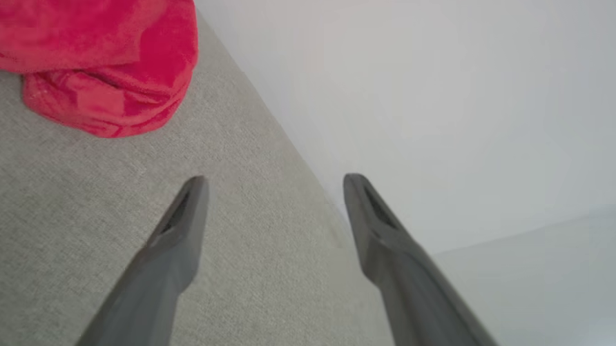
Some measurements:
The spot at (224,3) is how far from the camera, in cm? Round it. Answer: 51 cm.
Let me know the depth of the spot at (224,271). (Unit: cm) Round it. Answer: 24 cm.
the depth at the spot at (345,330), in cm? Round it. Answer: 37 cm.
Depth of the spot at (43,180) from the viewer, in cm? Round it. Answer: 16 cm.
Range to the spot at (50,109), in cm? Round it. Answer: 16 cm.
Say the depth of the spot at (240,29). (Unit: cm) Round it. Answer: 54 cm.
Tell me how far into the scene the spot at (576,3) sits, measured from the camera. (Unit: cm) Round it. Answer: 49 cm.
Find the distance between the spot at (50,109) and the spot at (224,271). (Unit: cm) Round it. Answer: 15 cm.
